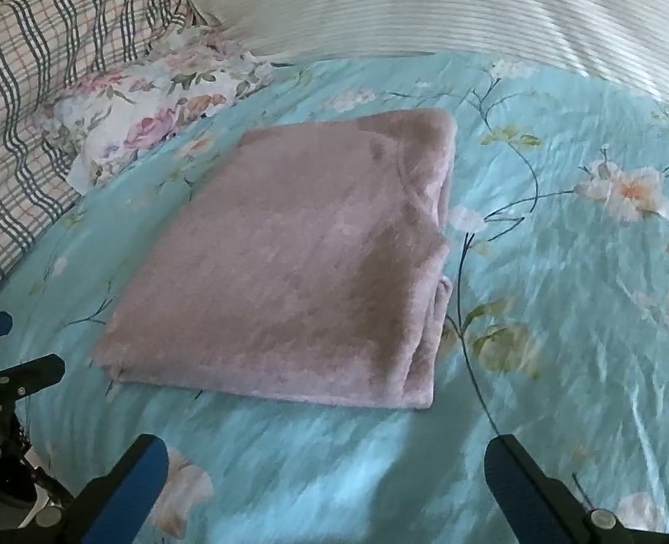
Need the camera-distance difference: the spot at (503,97) minus the spot at (209,541).
(1) 25 centimeters (2) 37 centimeters
Answer: 1
Is the spot at (579,439) nearer the camera than the spot at (309,207), or is it the reverse?
(1) the spot at (309,207) (2) the spot at (579,439)
Answer: 2
Out of the spot at (385,158) and the spot at (559,421), which is closer in?
(1) the spot at (559,421) (2) the spot at (385,158)
Answer: 1
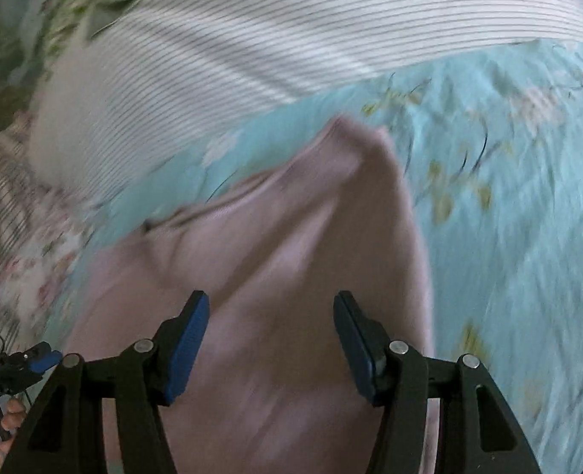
Is the spot at (401,359) nearer the camera than the spot at (262,148), or is it the reverse?
(1) the spot at (262,148) (2) the spot at (401,359)
Answer: 2
Out of the spot at (313,18) and the spot at (93,365), which is closer in?
(1) the spot at (93,365) (2) the spot at (313,18)
Answer: 1
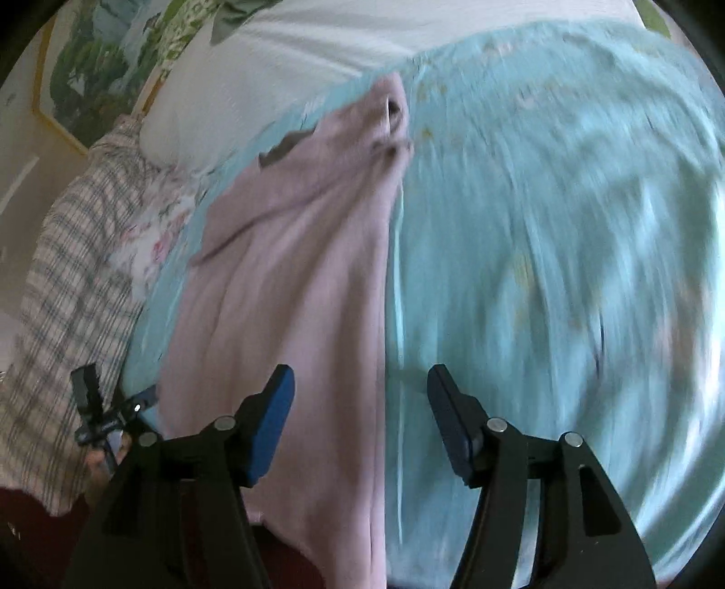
Is the spot at (159,174) nearer the camera than the spot at (426,176), or is it the reverse?
(1) the spot at (159,174) (2) the spot at (426,176)
Answer: 2
Out of the spot at (515,384) and the spot at (448,70), which is closer in?
(1) the spot at (515,384) (2) the spot at (448,70)
Answer: 1
